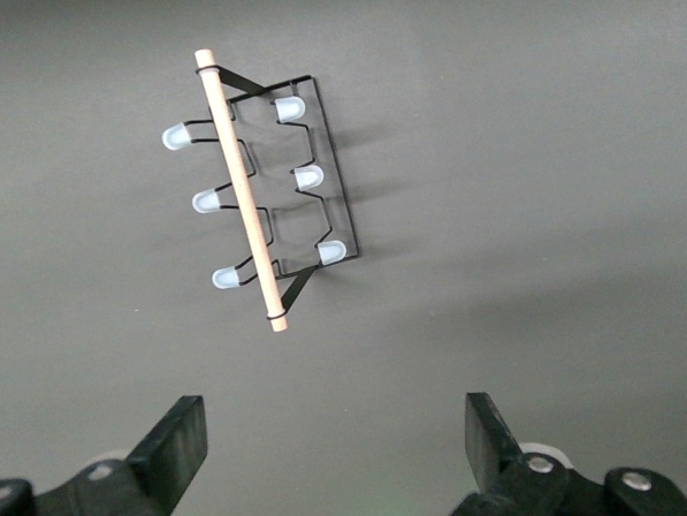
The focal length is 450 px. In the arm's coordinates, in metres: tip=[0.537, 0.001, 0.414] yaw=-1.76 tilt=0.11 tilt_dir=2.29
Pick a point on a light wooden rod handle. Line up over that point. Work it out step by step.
Light wooden rod handle: at (204, 57)
Where the gripper would land: (379, 246)
Error right in the picture ≈ -0.135 m
Error up in the picture ≈ 0.190 m
Picture right, in the arm's axes = (cos(yaw), sin(yaw)) = (cos(-1.76), sin(-1.76)) = (-0.188, -0.982)
Picture up, in the arm's axes = (-sin(yaw), cos(yaw)) = (0.982, -0.188)
Move = error right × picture right + error up × picture up = -0.135 × (-0.188, -0.982) + 0.190 × (0.982, -0.188) = (0.212, 0.097) m
Target = tip + move = (0.537, 0.001) + (0.212, 0.097) = (0.749, 0.098) m
Length of the move = √(0.212² + 0.097²) = 0.233 m
Lined up already (within 0.02 m)? 0.233 ≥ 0.02, so no
